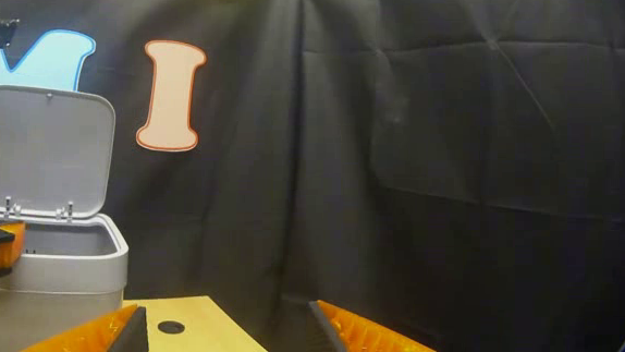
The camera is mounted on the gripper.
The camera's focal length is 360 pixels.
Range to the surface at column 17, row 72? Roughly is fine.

48 centimetres.

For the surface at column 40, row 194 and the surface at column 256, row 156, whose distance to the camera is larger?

The surface at column 256, row 156.

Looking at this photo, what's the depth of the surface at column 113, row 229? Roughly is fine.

41 centimetres.

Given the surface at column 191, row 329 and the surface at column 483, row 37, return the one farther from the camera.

The surface at column 483, row 37.

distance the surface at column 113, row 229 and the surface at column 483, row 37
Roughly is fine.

91 centimetres.

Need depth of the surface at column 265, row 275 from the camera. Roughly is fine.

97 centimetres.

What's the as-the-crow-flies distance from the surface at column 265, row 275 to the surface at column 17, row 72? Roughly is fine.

87 centimetres.

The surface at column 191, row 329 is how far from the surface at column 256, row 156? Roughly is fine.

52 centimetres.

